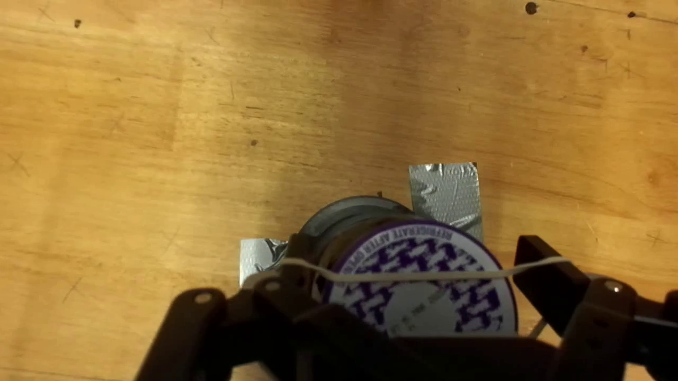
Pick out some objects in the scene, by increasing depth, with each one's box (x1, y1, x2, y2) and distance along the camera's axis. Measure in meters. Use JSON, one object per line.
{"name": "silver duct tape", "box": [239, 239, 287, 287], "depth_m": 0.256}
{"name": "silver duct tape", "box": [409, 162, 483, 242], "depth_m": 0.267}

